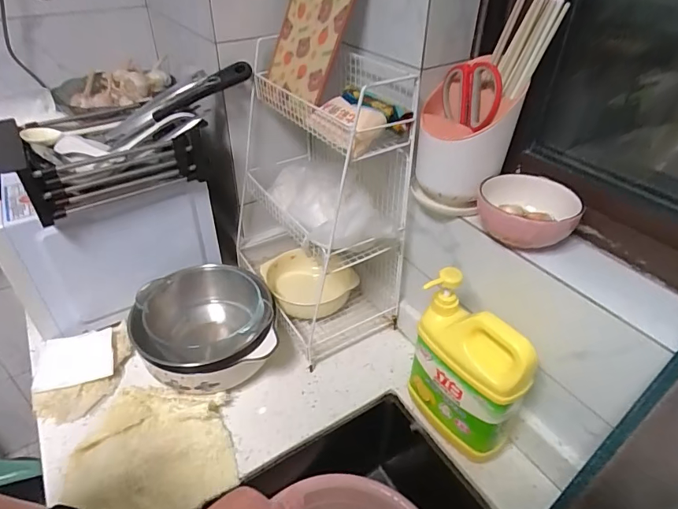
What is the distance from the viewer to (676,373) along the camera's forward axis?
41.3 cm

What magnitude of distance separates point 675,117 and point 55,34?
145.2 centimetres

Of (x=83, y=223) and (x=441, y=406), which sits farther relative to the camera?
(x=83, y=223)

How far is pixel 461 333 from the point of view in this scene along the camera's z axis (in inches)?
21.21

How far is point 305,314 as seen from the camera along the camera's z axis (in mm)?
768

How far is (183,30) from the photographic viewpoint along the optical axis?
77.3cm

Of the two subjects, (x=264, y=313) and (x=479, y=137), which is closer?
(x=479, y=137)

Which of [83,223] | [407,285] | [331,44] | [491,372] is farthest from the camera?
[407,285]

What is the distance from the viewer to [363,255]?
670 millimetres

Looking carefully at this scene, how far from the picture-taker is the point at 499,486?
1.977ft

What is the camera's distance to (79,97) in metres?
0.921

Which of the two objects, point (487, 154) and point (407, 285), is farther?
point (407, 285)

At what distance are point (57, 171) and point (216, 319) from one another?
0.357m

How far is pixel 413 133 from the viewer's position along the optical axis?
57.6 centimetres

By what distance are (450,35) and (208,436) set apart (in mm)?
636

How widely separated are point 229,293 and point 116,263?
0.201 m

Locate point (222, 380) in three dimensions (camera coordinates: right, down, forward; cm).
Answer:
(-17.2, 18.5, 64.7)

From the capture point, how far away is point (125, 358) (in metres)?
0.722

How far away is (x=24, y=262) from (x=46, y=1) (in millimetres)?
578

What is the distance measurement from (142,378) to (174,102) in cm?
46.3

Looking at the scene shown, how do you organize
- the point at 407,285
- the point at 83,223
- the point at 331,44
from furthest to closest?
the point at 407,285 > the point at 83,223 > the point at 331,44

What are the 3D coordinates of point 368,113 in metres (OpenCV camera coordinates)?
(0.036, -0.177, 0.551)

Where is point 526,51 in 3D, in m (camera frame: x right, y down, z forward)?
(0.220, -0.239, 0.521)
